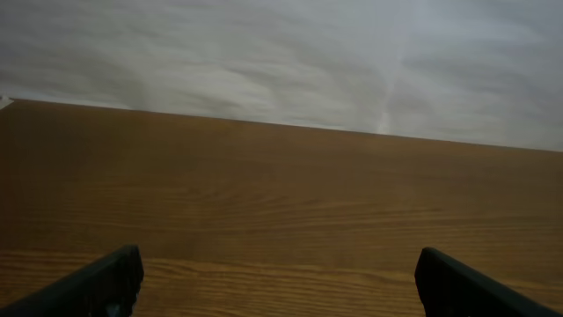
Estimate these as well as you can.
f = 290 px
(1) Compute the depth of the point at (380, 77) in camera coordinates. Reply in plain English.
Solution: The point at (380, 77) has a depth from the camera of 23.3 inches.
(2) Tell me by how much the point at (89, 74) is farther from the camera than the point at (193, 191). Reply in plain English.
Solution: The camera's distance to the point at (89, 74) is greater than its distance to the point at (193, 191) by 6.7 inches.
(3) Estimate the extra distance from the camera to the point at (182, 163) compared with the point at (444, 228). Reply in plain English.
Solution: Subtracting the depth of the point at (444, 228) from that of the point at (182, 163) gives 2.7 inches.
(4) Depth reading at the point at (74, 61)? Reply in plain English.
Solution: In camera coordinates, the point at (74, 61) has a depth of 21.9 inches.
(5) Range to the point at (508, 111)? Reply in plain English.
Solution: Looking through the camera, the point at (508, 111) is about 24.8 inches away.
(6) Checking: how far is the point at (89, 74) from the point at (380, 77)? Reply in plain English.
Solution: A string stretched from the point at (89, 74) to the point at (380, 77) would measure 23.4 inches.
